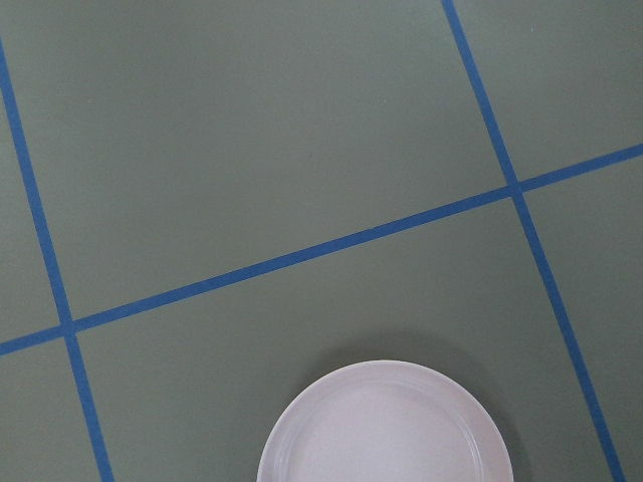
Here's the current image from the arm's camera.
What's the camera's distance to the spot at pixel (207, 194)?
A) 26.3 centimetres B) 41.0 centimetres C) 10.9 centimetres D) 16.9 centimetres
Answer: B
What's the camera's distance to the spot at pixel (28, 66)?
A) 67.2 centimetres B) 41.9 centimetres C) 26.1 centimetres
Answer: B
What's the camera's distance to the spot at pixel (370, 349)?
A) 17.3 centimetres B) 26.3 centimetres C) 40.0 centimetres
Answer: C
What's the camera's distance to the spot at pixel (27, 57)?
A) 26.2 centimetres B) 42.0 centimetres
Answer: B
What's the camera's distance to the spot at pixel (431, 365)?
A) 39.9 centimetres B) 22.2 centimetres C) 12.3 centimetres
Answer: A
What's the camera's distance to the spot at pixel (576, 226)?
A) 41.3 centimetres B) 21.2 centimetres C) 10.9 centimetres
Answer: A
